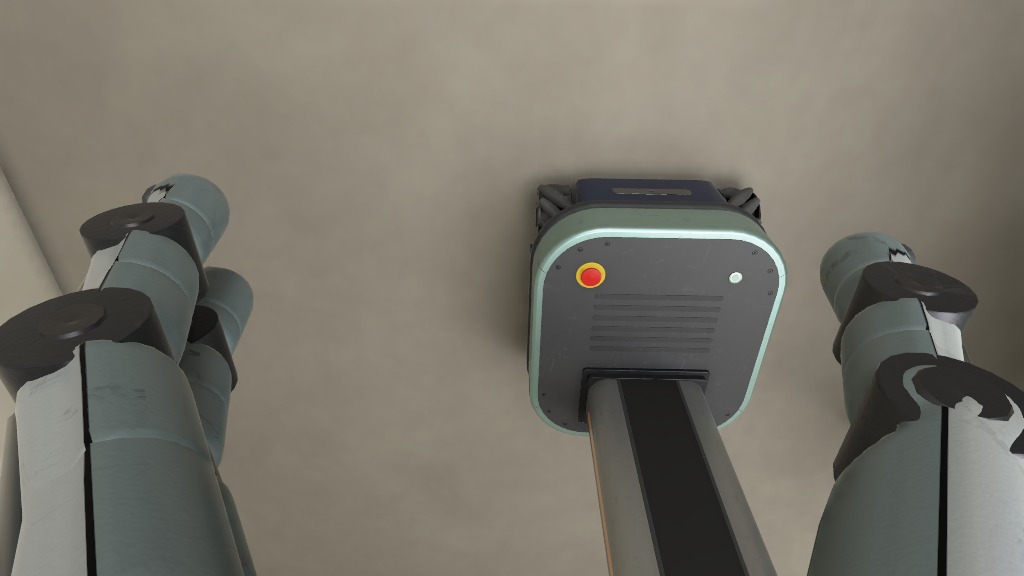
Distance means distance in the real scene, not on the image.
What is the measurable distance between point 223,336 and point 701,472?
2.734 feet

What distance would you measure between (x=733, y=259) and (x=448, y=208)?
54.7 cm

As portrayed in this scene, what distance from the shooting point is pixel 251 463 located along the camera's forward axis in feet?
5.008

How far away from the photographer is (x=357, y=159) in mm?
1071

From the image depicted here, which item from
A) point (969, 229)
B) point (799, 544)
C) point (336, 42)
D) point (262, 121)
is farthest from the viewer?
point (799, 544)

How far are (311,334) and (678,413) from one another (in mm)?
834

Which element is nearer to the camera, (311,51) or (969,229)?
(311,51)

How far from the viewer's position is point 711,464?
841 mm

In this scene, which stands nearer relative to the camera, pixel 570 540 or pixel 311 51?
pixel 311 51

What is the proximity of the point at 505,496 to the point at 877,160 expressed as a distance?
122.1 cm

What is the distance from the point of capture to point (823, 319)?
1255 mm

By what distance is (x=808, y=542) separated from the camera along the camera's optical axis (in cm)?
168.4

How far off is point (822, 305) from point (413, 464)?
3.589 ft

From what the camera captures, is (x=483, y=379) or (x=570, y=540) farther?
(x=570, y=540)

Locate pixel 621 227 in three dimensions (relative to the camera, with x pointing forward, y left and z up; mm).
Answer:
(872, -171, 95)

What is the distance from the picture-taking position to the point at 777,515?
1.619 metres

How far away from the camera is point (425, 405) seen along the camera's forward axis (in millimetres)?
1406

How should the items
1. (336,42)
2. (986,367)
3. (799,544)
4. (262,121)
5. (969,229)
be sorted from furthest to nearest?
1. (799,544)
2. (986,367)
3. (969,229)
4. (262,121)
5. (336,42)

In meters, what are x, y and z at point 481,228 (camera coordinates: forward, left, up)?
(1.146, 0.063, 0.122)

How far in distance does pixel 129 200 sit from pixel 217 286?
4.046 feet

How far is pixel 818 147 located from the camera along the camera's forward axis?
1.050m

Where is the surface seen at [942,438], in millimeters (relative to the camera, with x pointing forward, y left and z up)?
(68, -52, -18)

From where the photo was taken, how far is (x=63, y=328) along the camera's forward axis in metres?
0.068
